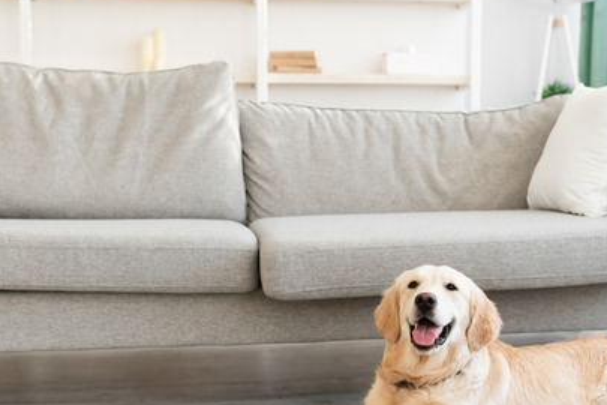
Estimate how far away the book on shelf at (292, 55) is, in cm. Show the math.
Opposite edges: (269, 54), (316, 55)
Actual size ≈ 25.1 cm
Size in pixels = √((316 - 269)² + (55 - 54)²) = 47 px
Focal length ≈ 910 px
Depth = focal length × actual size / size in pixels = 910 × 25.1 / 47 = 486.0 cm
